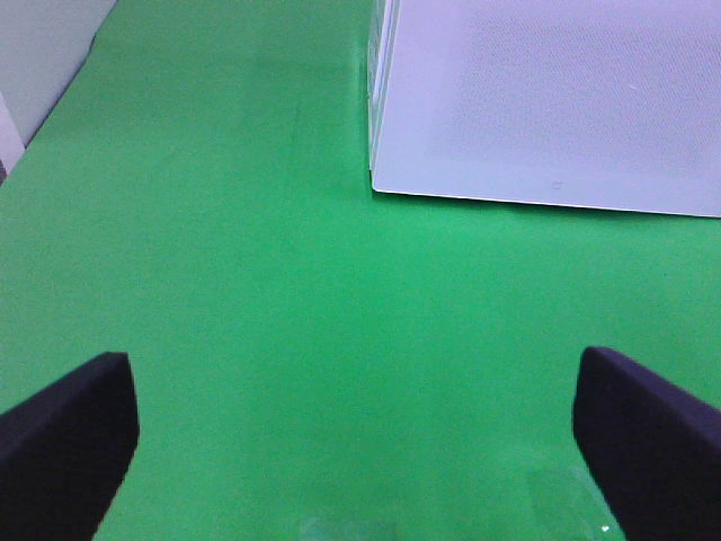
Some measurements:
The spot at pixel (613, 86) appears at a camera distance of 45.2 cm.
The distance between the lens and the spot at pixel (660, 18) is 41.3 cm.
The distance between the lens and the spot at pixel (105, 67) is 67.2 cm.
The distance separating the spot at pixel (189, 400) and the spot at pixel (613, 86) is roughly 40.4 cm.
